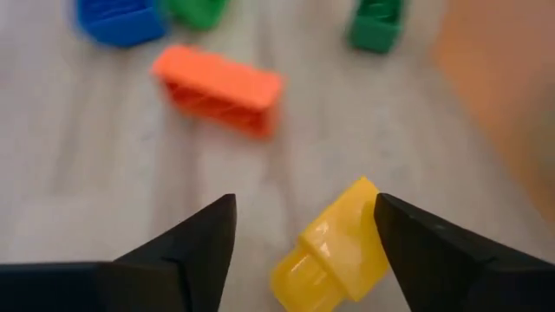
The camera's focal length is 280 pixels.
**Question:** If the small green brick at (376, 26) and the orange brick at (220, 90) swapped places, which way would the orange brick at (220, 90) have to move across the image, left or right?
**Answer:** right

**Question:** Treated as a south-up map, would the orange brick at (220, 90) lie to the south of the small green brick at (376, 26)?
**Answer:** no

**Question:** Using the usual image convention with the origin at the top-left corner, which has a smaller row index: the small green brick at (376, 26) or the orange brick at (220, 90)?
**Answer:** the small green brick

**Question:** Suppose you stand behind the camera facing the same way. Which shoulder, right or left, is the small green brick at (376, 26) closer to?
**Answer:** right

